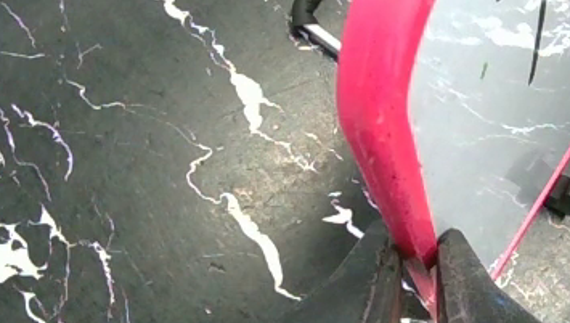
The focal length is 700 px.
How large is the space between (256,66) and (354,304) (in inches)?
9.73

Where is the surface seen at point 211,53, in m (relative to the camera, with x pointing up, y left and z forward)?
(0.050, 0.032, 0.336)

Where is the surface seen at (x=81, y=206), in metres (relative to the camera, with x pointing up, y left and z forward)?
(-0.019, 0.085, 0.324)

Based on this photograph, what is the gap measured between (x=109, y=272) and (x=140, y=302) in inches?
0.73

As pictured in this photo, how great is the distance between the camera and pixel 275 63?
1.103 feet

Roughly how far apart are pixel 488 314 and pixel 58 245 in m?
0.260

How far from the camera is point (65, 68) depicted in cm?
33.3

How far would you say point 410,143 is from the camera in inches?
3.19

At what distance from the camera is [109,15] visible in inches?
13.27

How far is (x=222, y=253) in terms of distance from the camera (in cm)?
32.2

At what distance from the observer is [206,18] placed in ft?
1.110

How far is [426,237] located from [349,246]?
208 millimetres

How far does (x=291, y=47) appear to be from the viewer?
338 millimetres

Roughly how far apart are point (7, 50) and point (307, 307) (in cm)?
27.2

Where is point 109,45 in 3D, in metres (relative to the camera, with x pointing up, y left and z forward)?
(0.052, 0.076, 0.335)

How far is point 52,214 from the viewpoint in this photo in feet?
1.059

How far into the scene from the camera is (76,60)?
333mm

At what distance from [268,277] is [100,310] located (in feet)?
0.234
